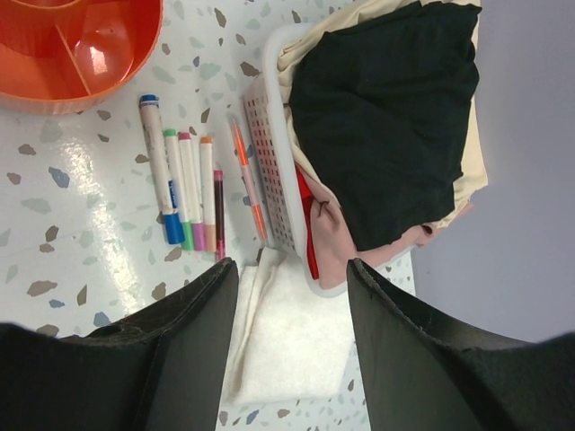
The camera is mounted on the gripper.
Question: If the blue cap at (174,231) were picked up and set down at the white cloth at (292,334), which way would it have moved across the image: left or right?
Answer: Right

Question: Horizontally, does moving the gripper right lead away from the orange tray at (42,76)? (yes/no)
Answer: Yes

Question: Toward the white cloth at (292,334), does the orange tray at (42,76) need to move up or down in the image?
Answer: Down

Question: In the frame, which way do you look from the white cloth at (292,334) to find the blue cap at (174,231): down or up?
Answer: Up

